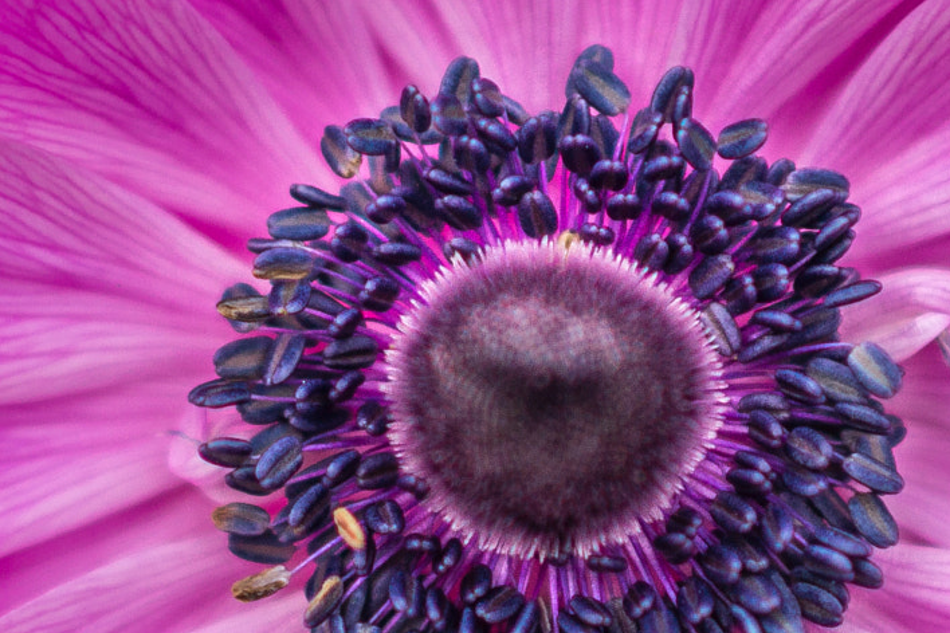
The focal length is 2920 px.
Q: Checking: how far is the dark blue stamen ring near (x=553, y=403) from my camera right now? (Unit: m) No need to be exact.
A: 0.10 m
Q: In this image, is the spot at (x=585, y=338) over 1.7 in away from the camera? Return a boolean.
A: true
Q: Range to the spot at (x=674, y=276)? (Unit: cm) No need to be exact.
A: 10 cm
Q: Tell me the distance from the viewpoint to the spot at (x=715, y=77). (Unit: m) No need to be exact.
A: 0.10 m
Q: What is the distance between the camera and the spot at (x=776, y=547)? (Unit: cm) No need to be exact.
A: 10 cm
